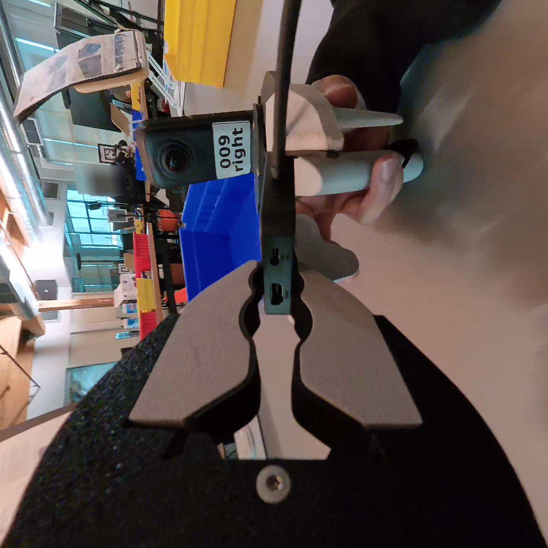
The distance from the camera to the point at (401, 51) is 196 mm.
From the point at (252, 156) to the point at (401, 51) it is 121 mm.
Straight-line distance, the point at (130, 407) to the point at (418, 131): 251 mm.
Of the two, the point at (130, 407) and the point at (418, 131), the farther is the point at (418, 131).
